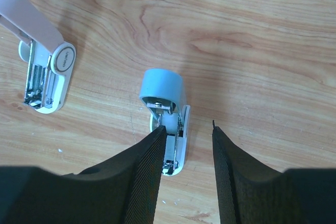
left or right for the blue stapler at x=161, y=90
Left
